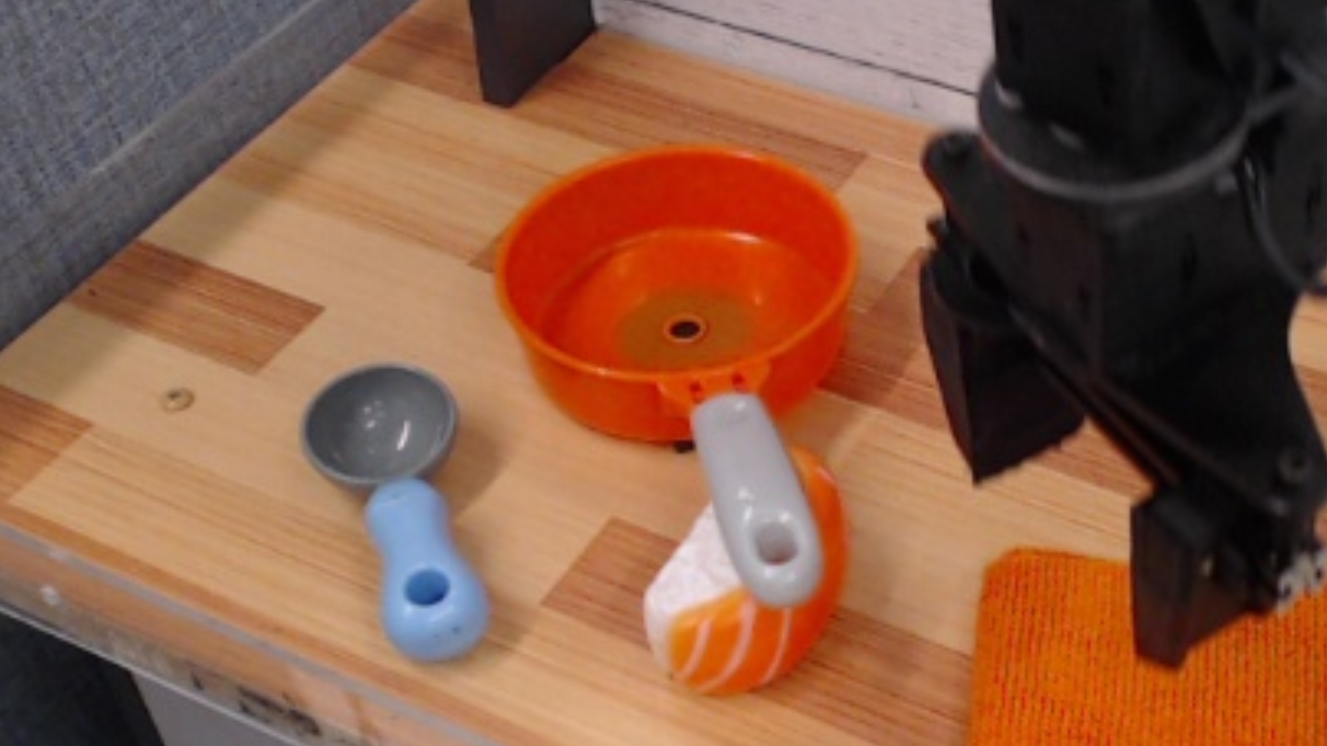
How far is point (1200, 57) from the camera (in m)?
0.28
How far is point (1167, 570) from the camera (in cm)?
32.3
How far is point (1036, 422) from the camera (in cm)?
38.7
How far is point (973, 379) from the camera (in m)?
0.37
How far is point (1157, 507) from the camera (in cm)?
32.3
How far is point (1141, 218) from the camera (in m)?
0.29
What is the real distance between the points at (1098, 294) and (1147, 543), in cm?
4.6
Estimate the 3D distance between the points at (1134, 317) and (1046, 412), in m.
0.08
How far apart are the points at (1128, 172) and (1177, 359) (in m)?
0.05
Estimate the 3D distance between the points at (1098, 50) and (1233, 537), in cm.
8.6
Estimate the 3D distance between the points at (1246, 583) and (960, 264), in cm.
7.8
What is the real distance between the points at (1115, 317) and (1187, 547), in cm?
3.9
